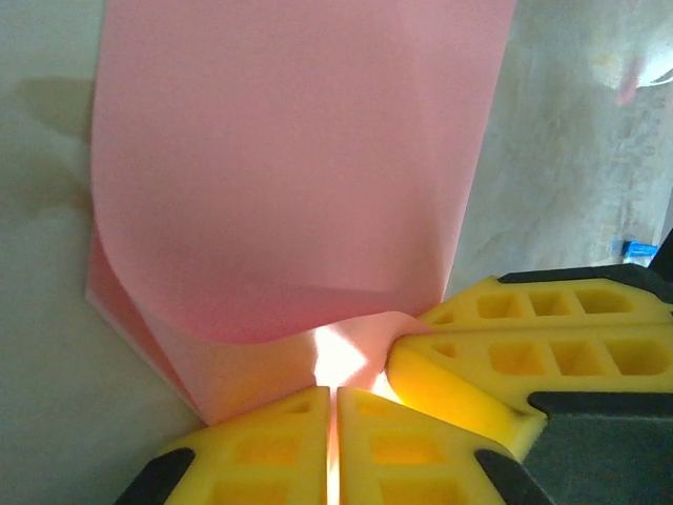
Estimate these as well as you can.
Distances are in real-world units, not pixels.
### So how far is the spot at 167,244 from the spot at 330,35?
approximately 4.8 cm

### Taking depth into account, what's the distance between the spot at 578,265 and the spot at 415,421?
approximately 21.2 cm

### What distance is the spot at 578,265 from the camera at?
approximately 24.0 cm

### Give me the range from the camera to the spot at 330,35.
approximately 7.6 cm

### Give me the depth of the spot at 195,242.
approximately 6.5 cm

